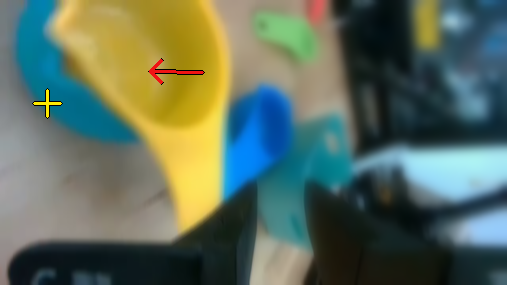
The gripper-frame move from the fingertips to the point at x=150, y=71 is 0.070 metres to the left, 0.045 metres up and 0.053 metres forward.
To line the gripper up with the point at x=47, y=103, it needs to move 0.101 metres to the left.
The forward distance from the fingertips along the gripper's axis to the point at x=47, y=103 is 0.014 metres.
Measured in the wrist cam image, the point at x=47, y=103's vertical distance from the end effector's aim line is 0.035 metres up.
